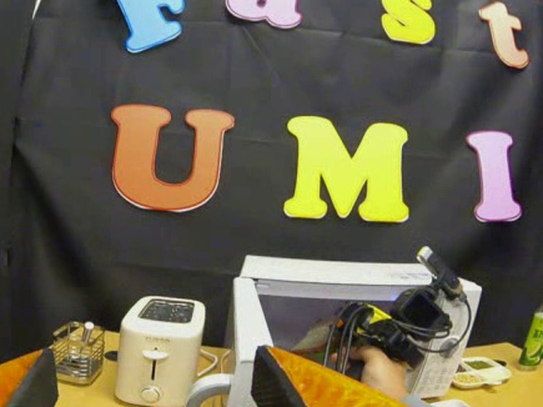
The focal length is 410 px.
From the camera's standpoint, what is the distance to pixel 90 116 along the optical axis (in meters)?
0.912

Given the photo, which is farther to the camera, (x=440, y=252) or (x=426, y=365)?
(x=440, y=252)

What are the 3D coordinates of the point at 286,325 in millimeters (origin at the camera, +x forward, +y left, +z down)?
(565, -29, 202)

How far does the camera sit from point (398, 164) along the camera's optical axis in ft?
3.439

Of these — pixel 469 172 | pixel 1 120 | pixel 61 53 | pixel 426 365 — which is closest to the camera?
pixel 426 365

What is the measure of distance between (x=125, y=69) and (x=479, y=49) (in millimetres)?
1096

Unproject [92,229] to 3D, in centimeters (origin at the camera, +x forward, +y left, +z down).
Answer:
(89.4, 42.8, 7.5)

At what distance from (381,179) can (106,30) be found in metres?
0.879

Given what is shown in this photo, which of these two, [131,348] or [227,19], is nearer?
[131,348]

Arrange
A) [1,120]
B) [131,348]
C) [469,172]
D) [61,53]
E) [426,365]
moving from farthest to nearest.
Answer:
[469,172] → [61,53] → [1,120] → [426,365] → [131,348]

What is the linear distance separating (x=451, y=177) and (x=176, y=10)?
0.927 meters

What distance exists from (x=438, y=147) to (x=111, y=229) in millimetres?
912

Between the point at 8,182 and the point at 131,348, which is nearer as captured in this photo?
the point at 131,348

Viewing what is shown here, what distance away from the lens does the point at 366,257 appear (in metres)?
1.017

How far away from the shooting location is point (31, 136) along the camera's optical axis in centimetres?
84.1

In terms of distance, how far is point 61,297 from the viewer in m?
0.888

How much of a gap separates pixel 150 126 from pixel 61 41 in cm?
38.5

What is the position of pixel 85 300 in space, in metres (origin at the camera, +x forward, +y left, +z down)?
(0.905, 0.457, 0.289)

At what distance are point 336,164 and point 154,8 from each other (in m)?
0.703

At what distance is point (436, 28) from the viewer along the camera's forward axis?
1.096 meters

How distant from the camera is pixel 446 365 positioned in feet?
1.898

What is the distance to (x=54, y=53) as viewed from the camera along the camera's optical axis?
880mm

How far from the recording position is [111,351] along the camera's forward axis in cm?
67.6
